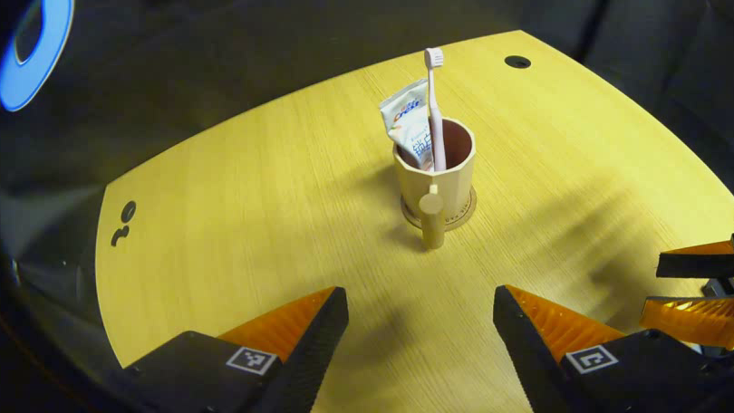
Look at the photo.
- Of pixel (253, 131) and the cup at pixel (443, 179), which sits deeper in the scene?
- pixel (253, 131)
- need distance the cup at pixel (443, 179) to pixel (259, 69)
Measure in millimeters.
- 384 millimeters
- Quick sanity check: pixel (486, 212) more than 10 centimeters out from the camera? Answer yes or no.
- yes
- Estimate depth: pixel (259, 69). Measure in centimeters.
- 41.4 centimeters
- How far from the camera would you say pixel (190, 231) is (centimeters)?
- 39.4 centimeters
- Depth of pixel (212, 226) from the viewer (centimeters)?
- 38.9 centimeters
